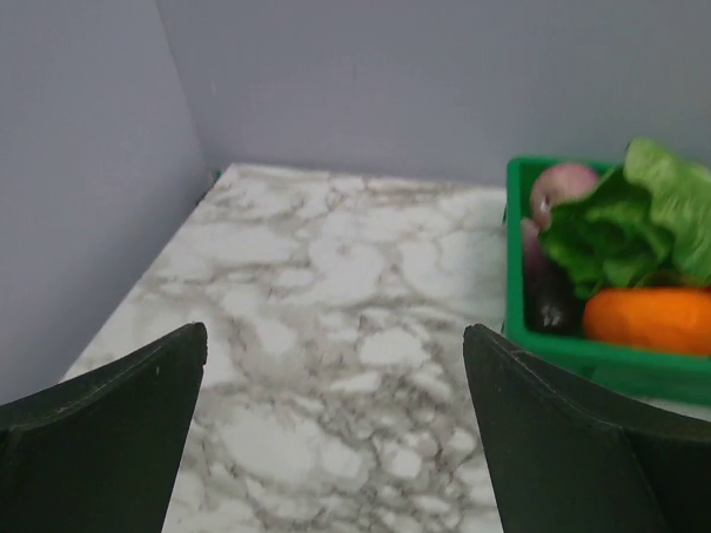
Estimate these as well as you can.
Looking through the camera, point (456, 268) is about 17.7 inches away.
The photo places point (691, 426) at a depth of 2.6 inches.
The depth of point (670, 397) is 12.9 inches.
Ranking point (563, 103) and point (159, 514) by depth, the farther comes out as point (563, 103).
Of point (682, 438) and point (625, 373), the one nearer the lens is point (682, 438).
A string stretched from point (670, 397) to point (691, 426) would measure 12.8 inches.
